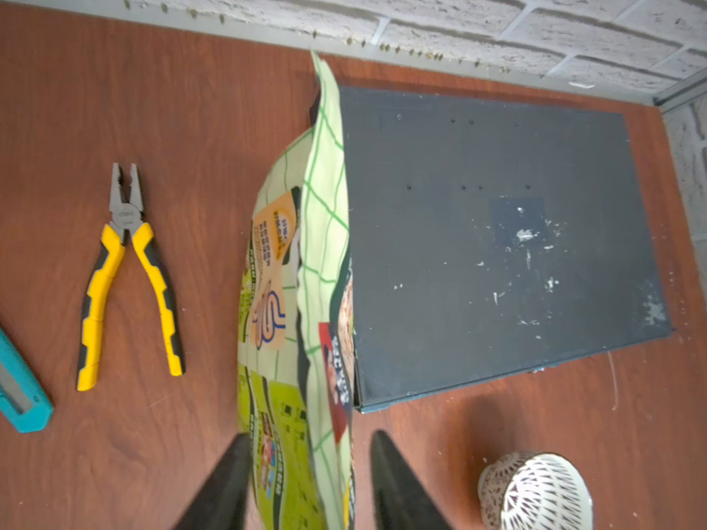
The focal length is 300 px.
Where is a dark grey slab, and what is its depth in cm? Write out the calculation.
Position in the image: (483, 300)
Edge pixels: (499, 102), (514, 372)
Apparent span = √((514 - 499)² + (372 - 102)²) = 270 px
True span ≈ 28.2 cm
Depth = focal length · true span / apparent span = 300 · 28.2 / 270 = 31.3 cm
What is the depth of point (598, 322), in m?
0.34
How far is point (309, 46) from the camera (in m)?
0.36
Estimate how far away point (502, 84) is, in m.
0.43
